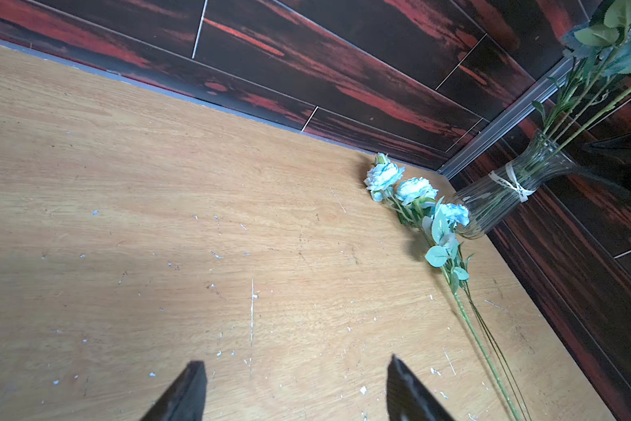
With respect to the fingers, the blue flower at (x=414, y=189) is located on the right.
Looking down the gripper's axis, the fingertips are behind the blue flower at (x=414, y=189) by 14.9 inches.
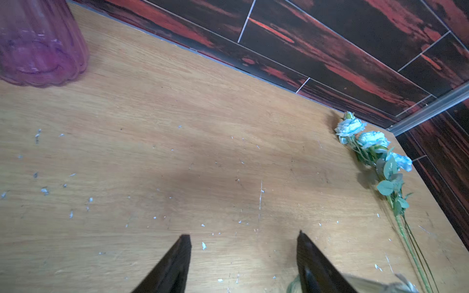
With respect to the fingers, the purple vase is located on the left.
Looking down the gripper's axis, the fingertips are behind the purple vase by 5.7 inches.
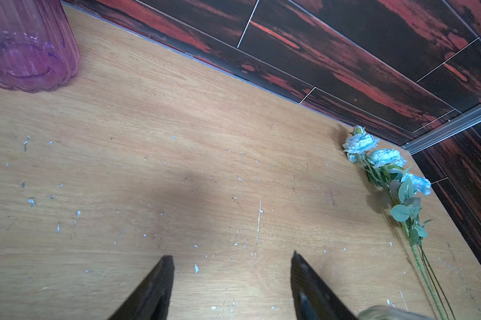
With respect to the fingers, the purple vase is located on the left.
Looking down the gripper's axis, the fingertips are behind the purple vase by 5.8 inches.
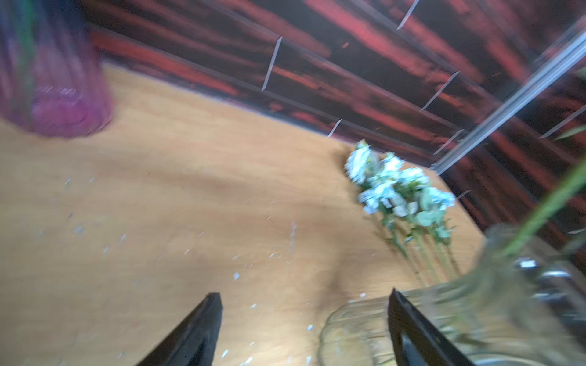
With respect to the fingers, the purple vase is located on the left.
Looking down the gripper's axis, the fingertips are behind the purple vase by 7.4 inches.
